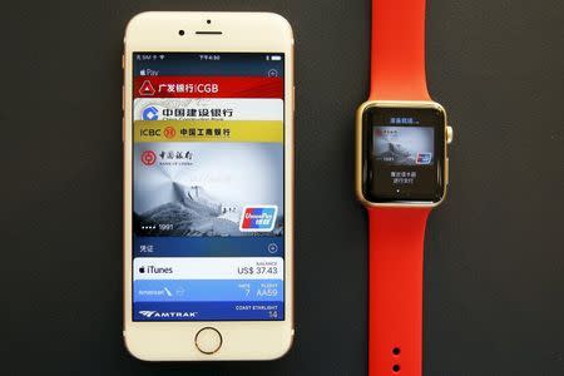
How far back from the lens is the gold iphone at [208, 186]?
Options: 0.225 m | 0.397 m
0.397 m
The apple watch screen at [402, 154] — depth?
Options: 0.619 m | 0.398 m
0.398 m
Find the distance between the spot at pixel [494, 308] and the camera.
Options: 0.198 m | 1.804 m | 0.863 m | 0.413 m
0.413 m
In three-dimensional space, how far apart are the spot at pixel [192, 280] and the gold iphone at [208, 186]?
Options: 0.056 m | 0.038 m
0.038 m
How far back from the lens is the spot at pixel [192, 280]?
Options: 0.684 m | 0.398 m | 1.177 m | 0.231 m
0.398 m
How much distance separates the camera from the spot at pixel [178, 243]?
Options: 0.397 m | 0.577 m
0.397 m
